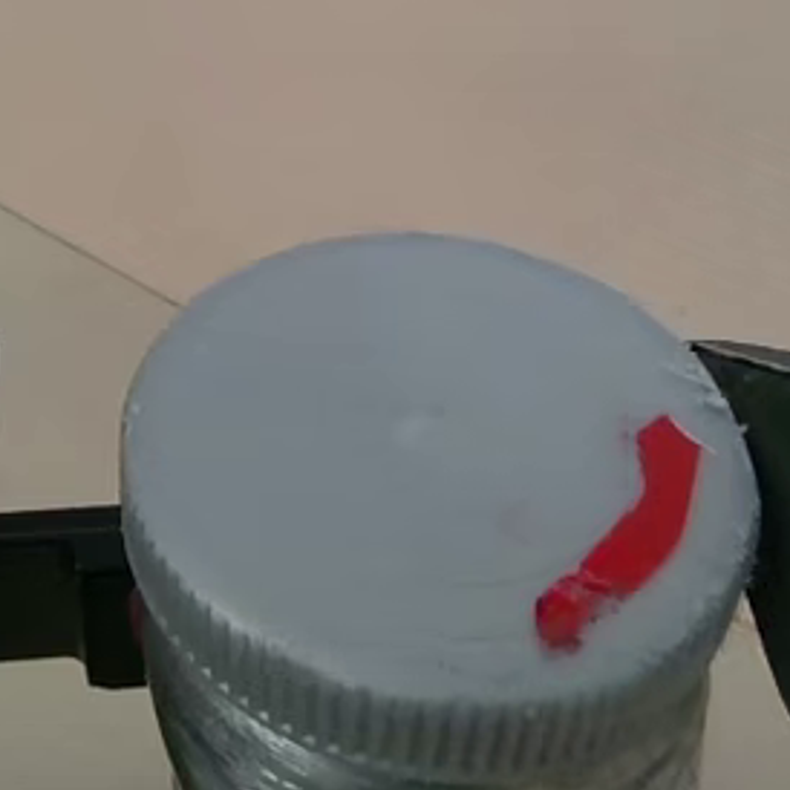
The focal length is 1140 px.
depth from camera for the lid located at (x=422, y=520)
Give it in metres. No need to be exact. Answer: 0.07 m
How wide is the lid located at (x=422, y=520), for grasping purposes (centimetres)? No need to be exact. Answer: 4 cm
